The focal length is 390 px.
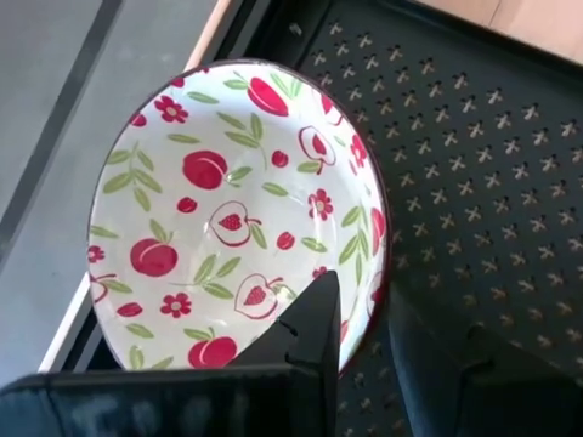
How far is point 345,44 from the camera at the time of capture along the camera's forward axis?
18.0cm

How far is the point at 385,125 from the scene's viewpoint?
6.79 inches

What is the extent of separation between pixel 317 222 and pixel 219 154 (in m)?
0.05

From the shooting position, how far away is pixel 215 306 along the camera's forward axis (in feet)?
0.56

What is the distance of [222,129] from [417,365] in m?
0.12

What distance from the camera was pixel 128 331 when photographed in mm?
150

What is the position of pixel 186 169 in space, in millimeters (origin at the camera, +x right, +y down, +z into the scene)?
(-43, -20, 168)

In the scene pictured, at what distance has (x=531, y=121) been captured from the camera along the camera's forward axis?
152 millimetres

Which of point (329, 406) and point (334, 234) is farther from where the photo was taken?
point (334, 234)

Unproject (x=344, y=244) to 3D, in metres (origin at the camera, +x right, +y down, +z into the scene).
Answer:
(0.022, 0.011, 0.158)

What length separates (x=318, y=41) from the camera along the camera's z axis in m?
0.18

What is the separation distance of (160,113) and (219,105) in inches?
0.82

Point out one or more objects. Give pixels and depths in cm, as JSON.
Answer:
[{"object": "white bowl", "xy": [237, 219], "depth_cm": 17.9}]

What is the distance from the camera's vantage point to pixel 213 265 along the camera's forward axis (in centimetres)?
17.7

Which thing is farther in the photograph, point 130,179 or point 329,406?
point 130,179

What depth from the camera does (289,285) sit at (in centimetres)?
17.1

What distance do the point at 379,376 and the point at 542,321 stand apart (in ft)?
0.23
